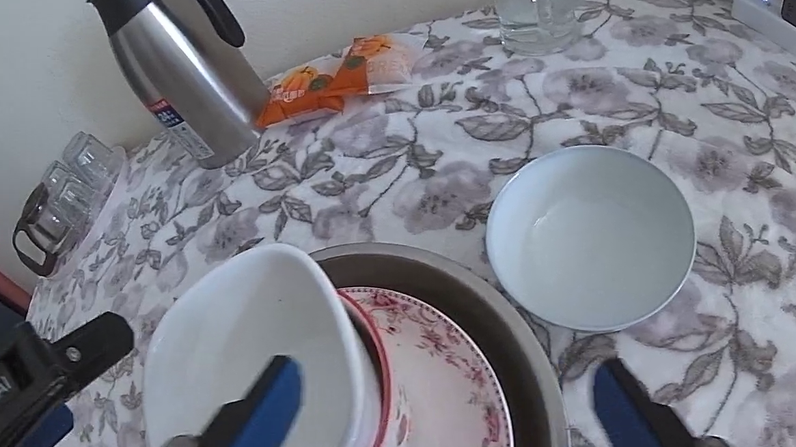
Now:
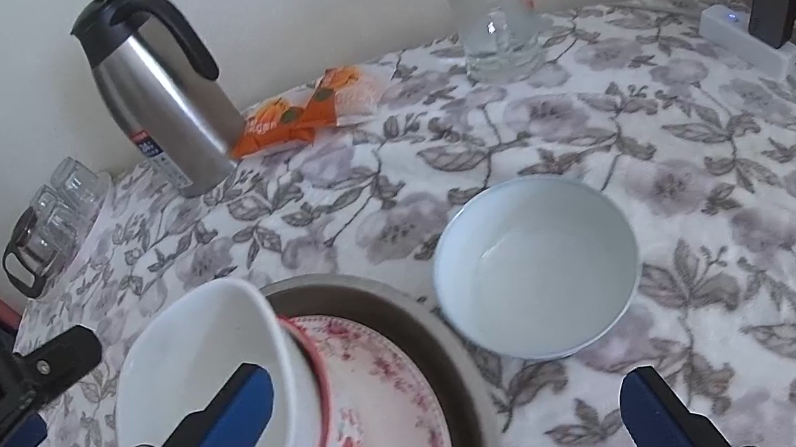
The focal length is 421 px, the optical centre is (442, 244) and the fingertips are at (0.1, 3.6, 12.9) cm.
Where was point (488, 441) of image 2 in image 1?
[552, 417]
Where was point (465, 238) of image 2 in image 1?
[517, 207]
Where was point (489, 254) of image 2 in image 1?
[541, 223]
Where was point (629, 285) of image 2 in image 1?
[687, 257]
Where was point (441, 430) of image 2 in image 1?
[502, 406]
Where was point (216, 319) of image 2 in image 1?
[257, 289]
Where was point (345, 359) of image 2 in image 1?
[390, 333]
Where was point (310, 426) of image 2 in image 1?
[370, 404]
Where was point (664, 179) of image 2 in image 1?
[707, 155]
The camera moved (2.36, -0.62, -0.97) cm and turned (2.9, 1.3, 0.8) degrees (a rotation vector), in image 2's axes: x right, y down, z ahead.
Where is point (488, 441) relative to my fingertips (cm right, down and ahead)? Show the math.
In image 1: (552, 417)
Lens distortion: too large to triangulate
Depth: about 16.9 cm
Right of the camera: about 2.0 cm
Down from the camera: about 8.6 cm
From the fingertips = (right, down, depth) - fingertips = (2.0, 8.6, 16.9) - (0.1, 3.6, 12.9) = (1.9, 5.0, 4.0) cm
Between the fingers? no
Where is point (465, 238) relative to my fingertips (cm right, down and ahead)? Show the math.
In image 1: (517, 207)
Lens distortion: small
Without the rotation = (517, 207) rotated by (-2.9, -1.3, -0.8) degrees = (507, 228)
Parallax in x = 507 - 465 = 42 px
Pixels from centre = 507 - 442 = 65 px
Depth = (focal length * move right - pixels from centre * move ahead) / parallax = (421 * 2.36 - 65 * (-0.97)) / 42 = (993.56 - (-63.05)) / 42 = 1056.61 / 42 = 25.2 cm
Right of the camera = (x - centre x) * depth / focal length = (465 - 442) * 25.2 / 421 = 1.4 cm
Down from the camera = (y - centre y) * depth / focal length = (238 - 244) * 25.2 / 421 = -0.4 cm
From the fingertips = (right, down, depth) - fingertips = (1.4, -0.4, 25.2) - (0.1, 3.6, 12.9) = (1.3, -4.0, 12.3) cm
Between the fingers? no
